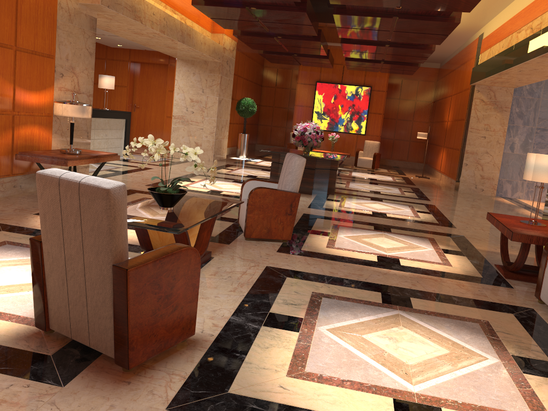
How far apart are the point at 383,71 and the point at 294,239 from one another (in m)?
11.5

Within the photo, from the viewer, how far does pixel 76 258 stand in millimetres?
2378

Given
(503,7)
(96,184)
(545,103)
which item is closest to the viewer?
(96,184)

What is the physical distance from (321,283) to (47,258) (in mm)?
2266

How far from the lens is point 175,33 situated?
32.0ft

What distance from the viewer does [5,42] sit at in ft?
18.7

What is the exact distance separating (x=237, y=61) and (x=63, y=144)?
9.41 m

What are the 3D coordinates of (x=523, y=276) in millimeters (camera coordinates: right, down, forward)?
(2536, 918, 4816)

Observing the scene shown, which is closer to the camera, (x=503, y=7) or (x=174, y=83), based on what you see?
(x=503, y=7)

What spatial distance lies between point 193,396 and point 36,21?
5.71m

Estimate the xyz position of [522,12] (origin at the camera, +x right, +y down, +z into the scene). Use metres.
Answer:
(4.59, -3.22, 8.78)

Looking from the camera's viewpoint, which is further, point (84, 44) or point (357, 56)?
point (357, 56)

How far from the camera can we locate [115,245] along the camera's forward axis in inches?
88.5

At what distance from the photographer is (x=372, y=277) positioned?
14.3ft

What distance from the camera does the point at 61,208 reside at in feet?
7.73

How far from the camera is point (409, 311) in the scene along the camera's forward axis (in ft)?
11.8

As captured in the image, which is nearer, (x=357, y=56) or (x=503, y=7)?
(x=503, y=7)

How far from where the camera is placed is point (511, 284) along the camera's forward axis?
4601mm

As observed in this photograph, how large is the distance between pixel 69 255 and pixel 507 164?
1198 centimetres

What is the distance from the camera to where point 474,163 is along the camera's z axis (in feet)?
39.7

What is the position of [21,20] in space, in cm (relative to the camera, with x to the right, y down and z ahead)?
(-314, -206, 590)

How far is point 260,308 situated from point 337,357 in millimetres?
768

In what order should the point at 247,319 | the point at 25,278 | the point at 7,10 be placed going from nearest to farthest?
the point at 247,319 → the point at 25,278 → the point at 7,10
